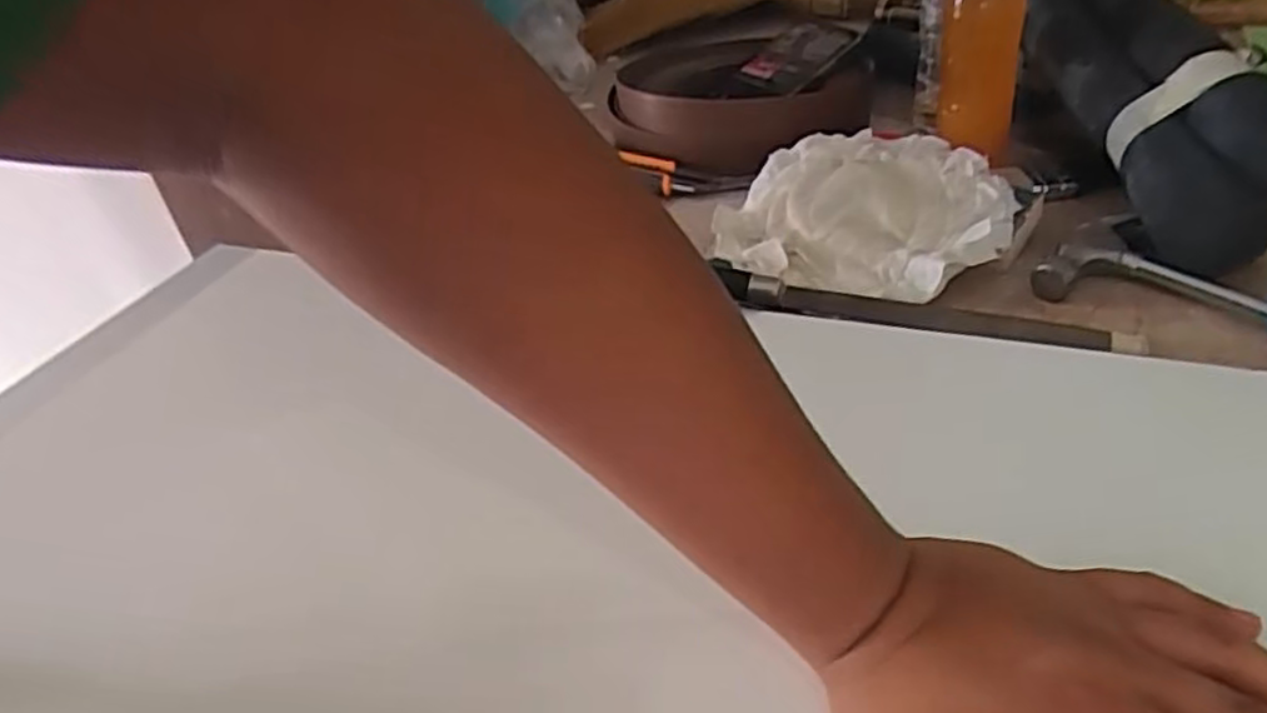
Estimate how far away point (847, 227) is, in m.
0.565
